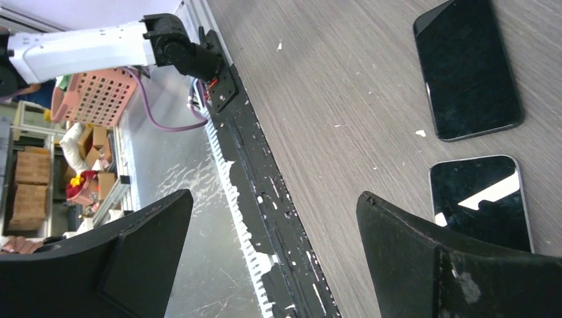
[request] How far must the arm move sideways so the gripper is aligned with the phone at pixel <476, 185>?
[A] left 0.186 metres [B] right 0.186 metres
[reply] [B]
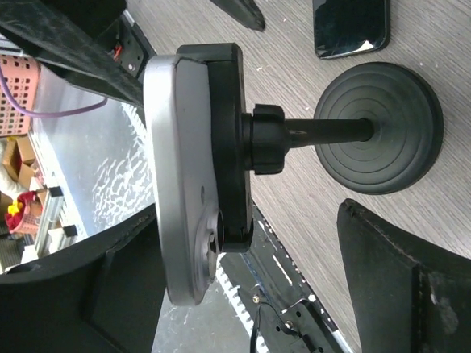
[request] How far must the arm move sideways so the gripper is aligned with the phone at pixel <351, 2>?
[A] right 0.080 metres [B] left 0.080 metres
[reply] [A]
